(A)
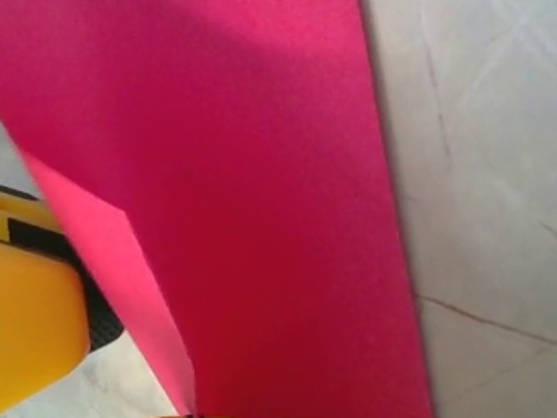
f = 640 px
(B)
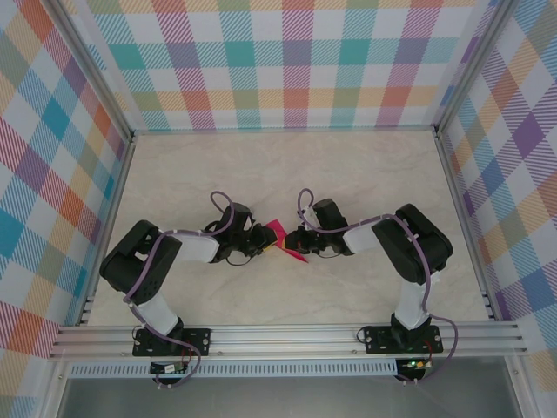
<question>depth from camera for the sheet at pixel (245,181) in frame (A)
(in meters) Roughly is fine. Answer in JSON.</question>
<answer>{"answer_m": 0.09}</answer>
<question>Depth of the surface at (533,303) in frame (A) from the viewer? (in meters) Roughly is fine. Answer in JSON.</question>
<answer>{"answer_m": 0.07}</answer>
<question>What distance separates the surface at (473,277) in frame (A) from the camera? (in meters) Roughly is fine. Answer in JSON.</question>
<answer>{"answer_m": 0.07}</answer>
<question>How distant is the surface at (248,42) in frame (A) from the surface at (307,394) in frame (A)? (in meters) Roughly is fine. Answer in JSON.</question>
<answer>{"answer_m": 0.05}</answer>
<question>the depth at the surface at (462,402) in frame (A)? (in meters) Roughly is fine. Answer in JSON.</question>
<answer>{"answer_m": 0.07}</answer>
